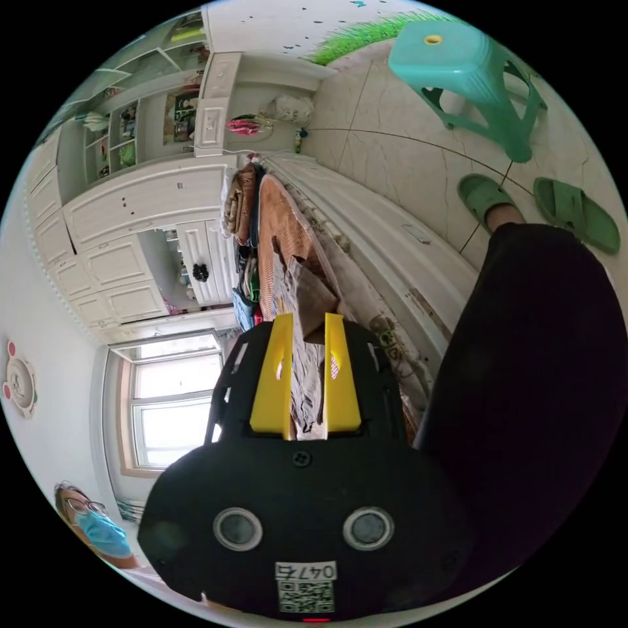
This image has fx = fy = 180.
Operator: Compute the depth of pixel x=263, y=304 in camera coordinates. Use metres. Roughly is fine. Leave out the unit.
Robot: 0.91
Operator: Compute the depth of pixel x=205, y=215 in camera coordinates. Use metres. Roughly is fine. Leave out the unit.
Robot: 1.18
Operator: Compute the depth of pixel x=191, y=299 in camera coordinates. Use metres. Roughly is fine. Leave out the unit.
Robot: 1.89
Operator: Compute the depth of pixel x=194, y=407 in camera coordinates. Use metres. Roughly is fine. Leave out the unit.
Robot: 2.08
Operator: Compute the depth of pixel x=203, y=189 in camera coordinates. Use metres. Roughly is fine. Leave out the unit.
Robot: 1.02
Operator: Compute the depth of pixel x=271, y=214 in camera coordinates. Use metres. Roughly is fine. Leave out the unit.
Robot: 0.52
